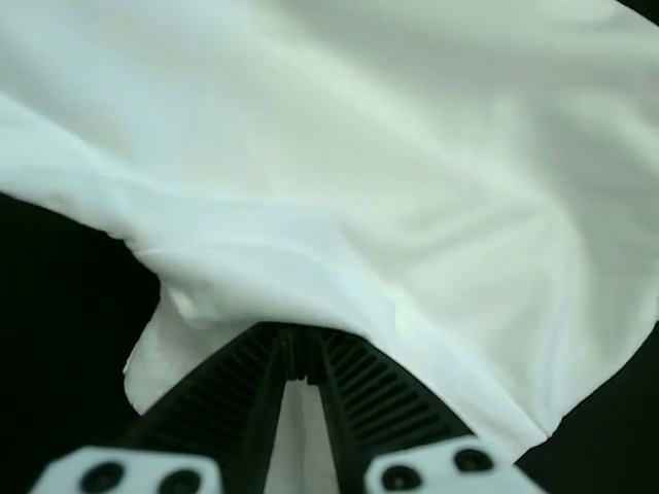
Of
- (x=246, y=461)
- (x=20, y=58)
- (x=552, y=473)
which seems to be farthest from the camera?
(x=552, y=473)

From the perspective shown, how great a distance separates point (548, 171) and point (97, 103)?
0.143 m

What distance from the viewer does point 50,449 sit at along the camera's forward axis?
14.8cm

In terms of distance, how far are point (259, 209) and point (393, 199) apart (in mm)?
42

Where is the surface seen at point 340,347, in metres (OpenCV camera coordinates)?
(0.000, 0.024, 0.113)

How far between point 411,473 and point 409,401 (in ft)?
0.065

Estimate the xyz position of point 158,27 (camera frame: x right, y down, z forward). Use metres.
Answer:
(-0.054, -0.065, 0.137)

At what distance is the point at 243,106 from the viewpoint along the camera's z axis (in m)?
0.141

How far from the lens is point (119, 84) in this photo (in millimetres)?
134

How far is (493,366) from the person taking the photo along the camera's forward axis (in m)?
0.153

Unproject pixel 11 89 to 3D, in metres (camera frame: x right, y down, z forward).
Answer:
(-0.092, -0.044, 0.130)

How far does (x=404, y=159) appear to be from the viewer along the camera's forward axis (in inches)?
5.86

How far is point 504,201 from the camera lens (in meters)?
0.155

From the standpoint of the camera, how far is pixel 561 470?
168 millimetres

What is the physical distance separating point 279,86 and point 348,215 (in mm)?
45

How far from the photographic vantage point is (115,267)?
14.6 cm

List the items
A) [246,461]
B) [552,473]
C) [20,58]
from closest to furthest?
[246,461]
[20,58]
[552,473]

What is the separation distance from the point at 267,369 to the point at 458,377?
0.072 m

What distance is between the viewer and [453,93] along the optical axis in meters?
0.152

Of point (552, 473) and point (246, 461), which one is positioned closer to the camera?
point (246, 461)

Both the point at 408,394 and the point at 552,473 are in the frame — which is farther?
the point at 552,473

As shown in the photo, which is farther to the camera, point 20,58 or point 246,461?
point 20,58

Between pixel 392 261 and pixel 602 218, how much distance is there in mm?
78
